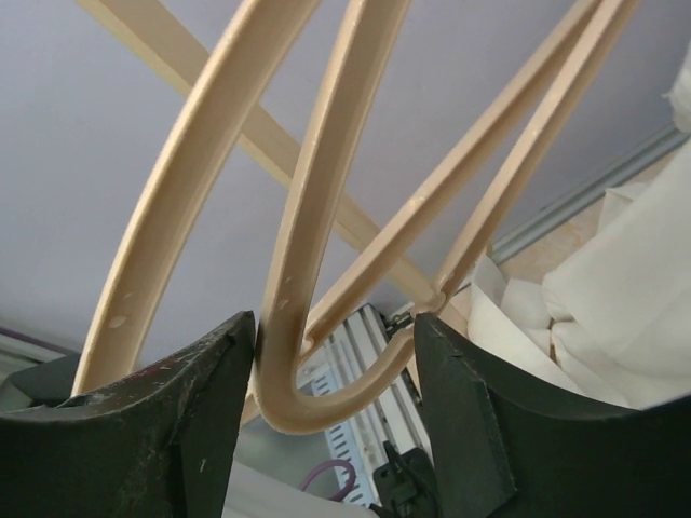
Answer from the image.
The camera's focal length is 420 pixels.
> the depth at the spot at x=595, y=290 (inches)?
It's roughly 15.3 in from the lens.
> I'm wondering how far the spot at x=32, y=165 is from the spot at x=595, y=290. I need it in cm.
That's roughly 50.7 cm.
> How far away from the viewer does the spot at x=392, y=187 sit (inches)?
The camera is 18.2 in from the spot at x=392, y=187.
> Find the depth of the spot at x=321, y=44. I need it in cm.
About 33.1 cm.
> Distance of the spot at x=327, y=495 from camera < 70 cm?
yes
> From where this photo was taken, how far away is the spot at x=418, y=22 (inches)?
About 13.7 in.
